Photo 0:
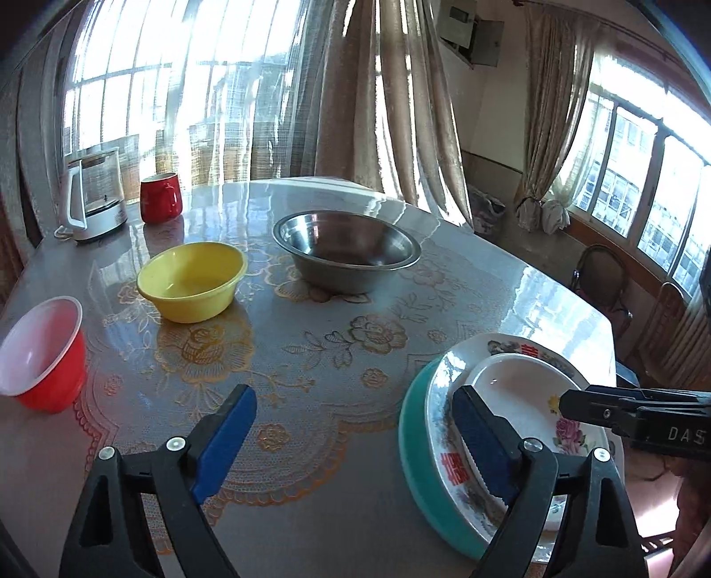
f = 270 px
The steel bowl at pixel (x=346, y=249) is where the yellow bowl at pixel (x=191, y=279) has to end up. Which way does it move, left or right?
right
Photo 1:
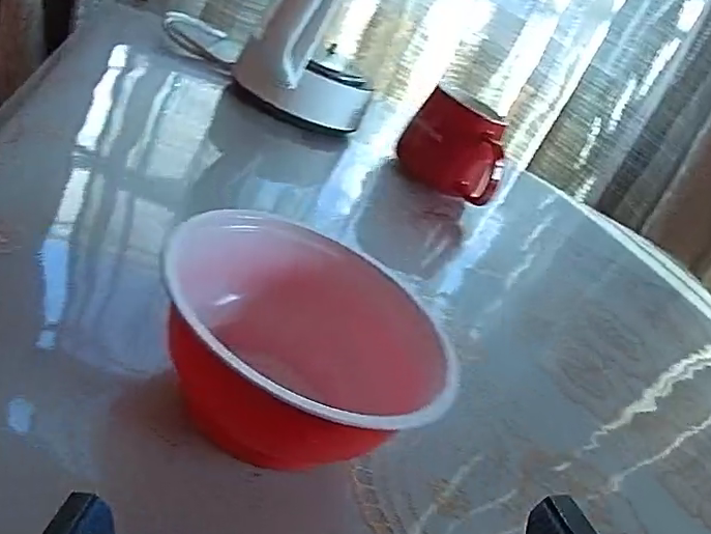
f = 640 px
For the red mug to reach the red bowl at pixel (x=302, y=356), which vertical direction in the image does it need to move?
down
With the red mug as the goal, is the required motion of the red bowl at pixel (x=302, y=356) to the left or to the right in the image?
right
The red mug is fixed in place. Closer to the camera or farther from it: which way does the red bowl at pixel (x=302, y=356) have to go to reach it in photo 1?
farther
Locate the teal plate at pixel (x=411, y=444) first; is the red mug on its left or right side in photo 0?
left
